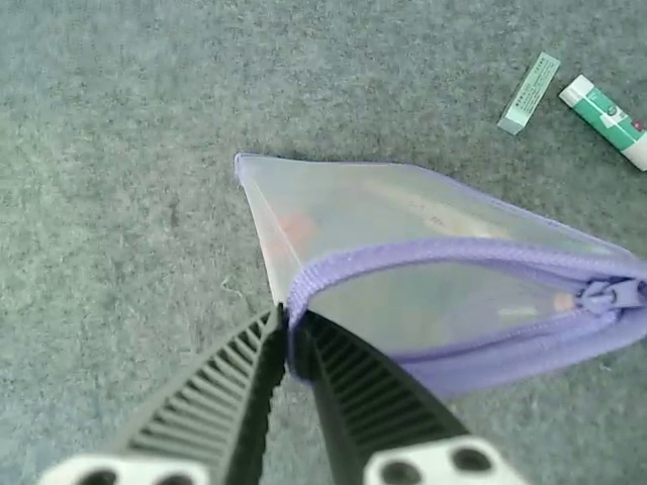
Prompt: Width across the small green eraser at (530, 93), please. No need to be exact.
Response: Probably around 18 millimeters.

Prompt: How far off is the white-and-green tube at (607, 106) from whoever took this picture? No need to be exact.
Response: Depth: 328 millimeters.

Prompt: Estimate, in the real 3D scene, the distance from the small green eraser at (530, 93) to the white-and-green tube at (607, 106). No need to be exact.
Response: Around 54 millimeters.

